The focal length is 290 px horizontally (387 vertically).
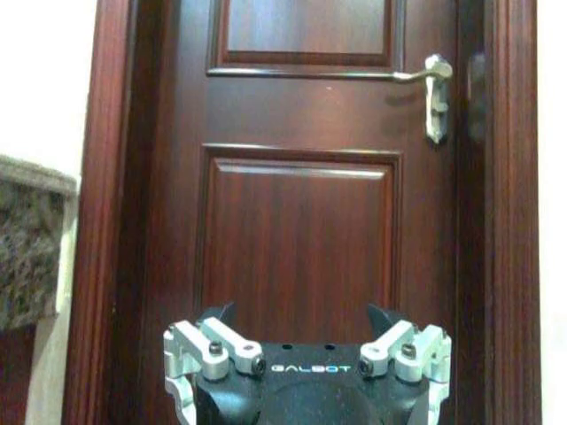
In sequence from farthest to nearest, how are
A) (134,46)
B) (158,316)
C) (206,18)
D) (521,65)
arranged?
(206,18)
(158,316)
(134,46)
(521,65)

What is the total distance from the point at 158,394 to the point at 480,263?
2.295ft

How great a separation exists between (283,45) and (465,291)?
56.7cm

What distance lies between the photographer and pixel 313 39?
0.68m

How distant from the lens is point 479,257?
0.54 m

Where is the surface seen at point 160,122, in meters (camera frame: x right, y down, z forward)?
(-0.305, -0.167, 0.684)

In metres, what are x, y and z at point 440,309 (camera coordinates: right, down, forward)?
(0.326, 0.151, 0.613)

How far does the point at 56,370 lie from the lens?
1.860 ft

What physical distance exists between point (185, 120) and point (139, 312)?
0.35 meters

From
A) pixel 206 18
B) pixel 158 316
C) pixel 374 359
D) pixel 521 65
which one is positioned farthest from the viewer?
pixel 206 18

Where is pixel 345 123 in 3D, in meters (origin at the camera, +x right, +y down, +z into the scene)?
(0.130, -0.158, 0.657)

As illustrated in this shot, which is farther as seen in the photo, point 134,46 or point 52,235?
point 134,46

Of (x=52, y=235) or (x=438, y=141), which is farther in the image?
(x=438, y=141)

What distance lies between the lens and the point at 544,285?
0.51 m

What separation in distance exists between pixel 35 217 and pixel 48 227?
29 millimetres

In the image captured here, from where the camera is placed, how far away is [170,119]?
686 millimetres

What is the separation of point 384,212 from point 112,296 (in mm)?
577

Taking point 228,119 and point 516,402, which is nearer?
point 516,402

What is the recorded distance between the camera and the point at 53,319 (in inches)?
22.09

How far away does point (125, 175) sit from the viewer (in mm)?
585

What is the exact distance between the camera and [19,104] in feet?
1.94

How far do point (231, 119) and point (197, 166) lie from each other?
0.380ft

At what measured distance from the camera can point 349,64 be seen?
2.192 feet
